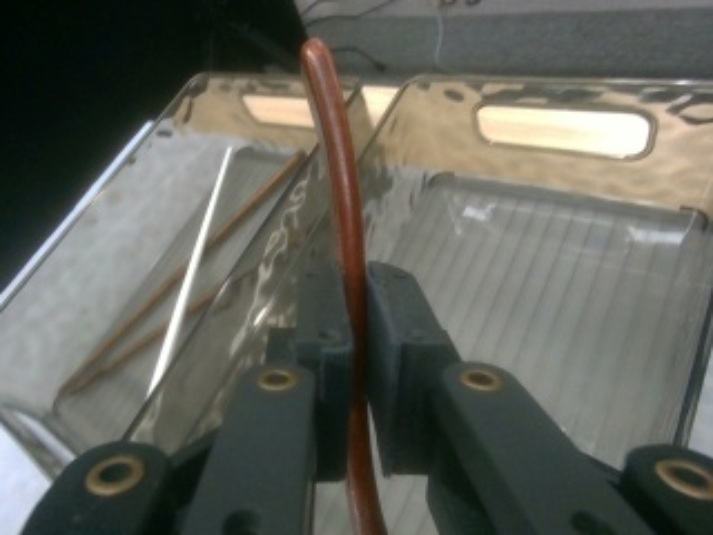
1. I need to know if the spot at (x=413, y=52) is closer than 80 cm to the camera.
no
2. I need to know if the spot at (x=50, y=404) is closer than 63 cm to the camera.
yes
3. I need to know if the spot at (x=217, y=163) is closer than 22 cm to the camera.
no
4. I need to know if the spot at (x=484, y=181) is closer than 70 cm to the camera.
yes
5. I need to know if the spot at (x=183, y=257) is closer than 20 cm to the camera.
no
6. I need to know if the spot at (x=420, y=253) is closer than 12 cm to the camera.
no
